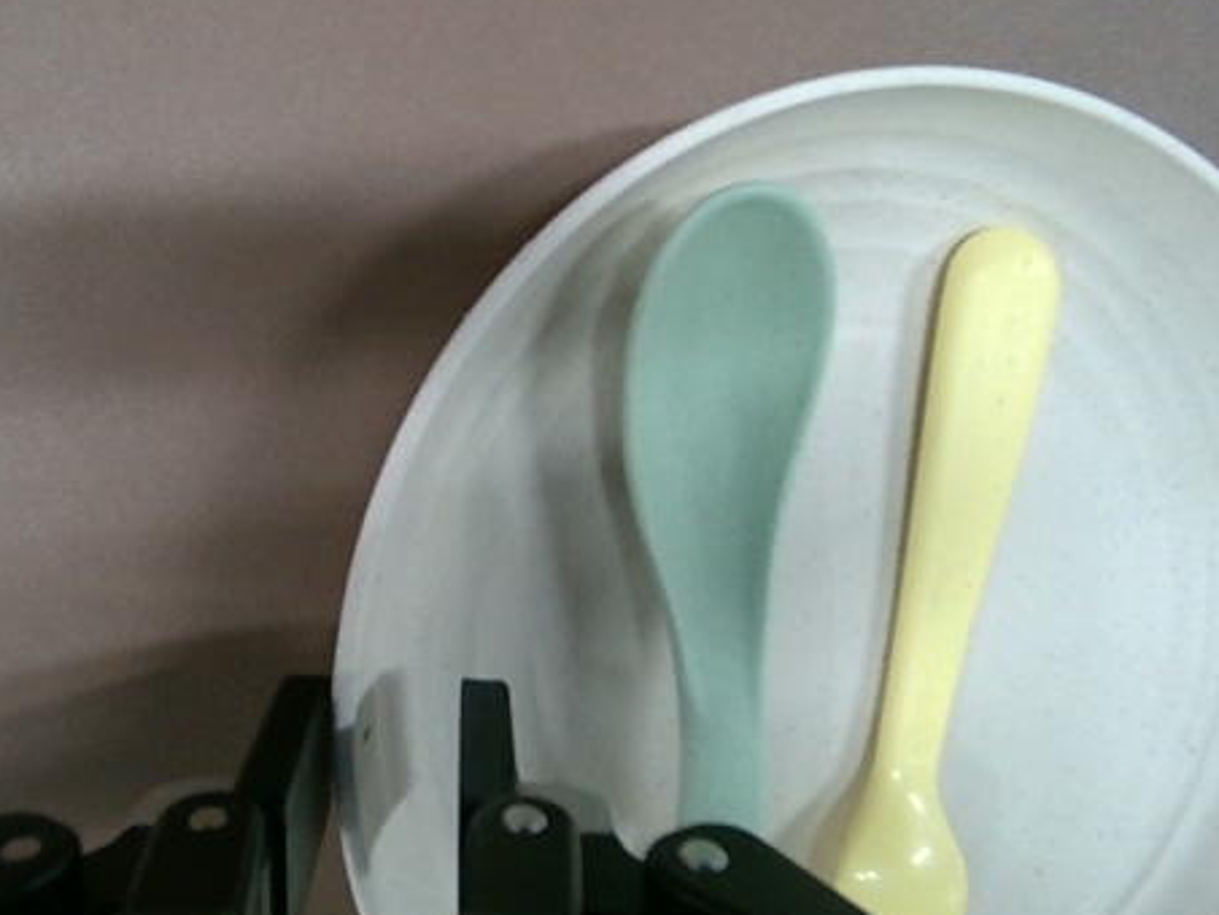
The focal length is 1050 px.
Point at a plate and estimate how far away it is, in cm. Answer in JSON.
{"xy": [1131, 738], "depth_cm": 20.7}
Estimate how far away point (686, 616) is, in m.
0.17
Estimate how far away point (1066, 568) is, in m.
0.20
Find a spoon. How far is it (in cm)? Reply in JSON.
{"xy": [734, 303], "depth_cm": 16.7}
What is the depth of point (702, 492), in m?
0.17
